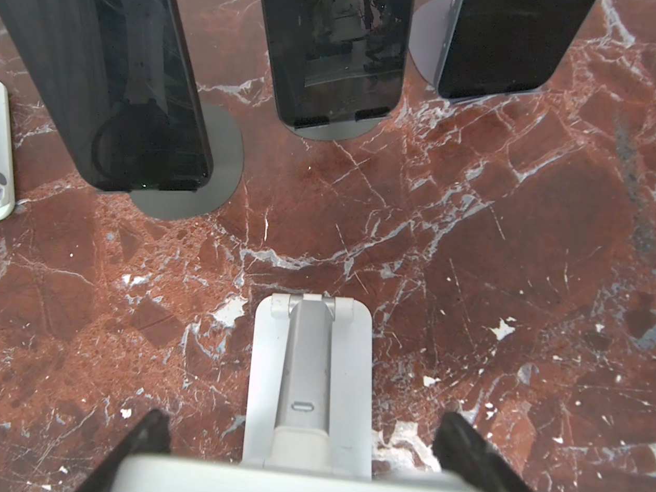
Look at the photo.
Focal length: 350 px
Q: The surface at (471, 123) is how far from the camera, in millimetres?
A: Roughly 242 millimetres from the viewpoint.
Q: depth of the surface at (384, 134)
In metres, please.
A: It's 0.240 metres away.
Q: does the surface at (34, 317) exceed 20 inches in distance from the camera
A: Nope.
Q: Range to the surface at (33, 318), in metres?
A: Roughly 0.209 metres from the viewpoint.
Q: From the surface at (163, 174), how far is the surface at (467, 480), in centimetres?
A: About 17.0 centimetres.
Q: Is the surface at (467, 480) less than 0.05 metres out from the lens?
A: Nope.
